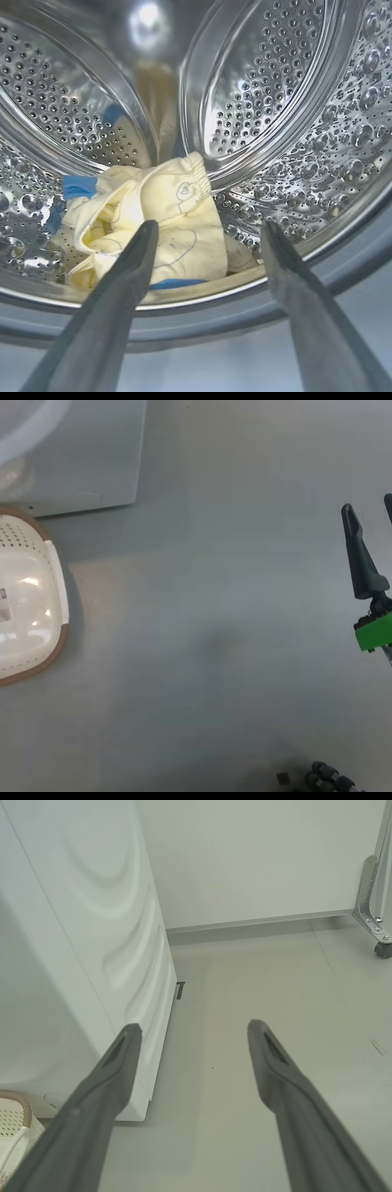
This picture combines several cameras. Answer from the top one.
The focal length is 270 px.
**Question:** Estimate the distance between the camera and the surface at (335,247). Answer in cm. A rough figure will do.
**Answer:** 17

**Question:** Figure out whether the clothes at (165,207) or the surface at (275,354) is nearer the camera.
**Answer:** surface at (275,354)

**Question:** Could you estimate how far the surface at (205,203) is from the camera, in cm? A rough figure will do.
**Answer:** 34

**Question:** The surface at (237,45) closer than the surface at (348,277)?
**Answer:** nope

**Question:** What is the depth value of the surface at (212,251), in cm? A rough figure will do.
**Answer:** 28

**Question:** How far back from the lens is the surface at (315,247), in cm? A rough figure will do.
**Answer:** 18

